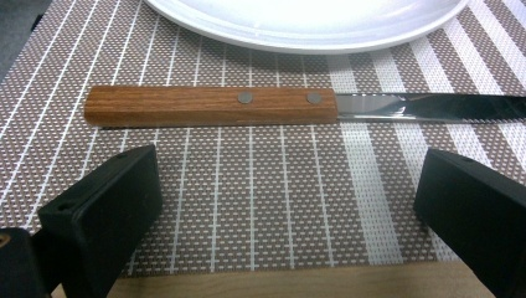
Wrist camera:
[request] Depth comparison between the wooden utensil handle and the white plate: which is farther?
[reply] The white plate.
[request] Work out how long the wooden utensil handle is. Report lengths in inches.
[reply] ~4 inches.
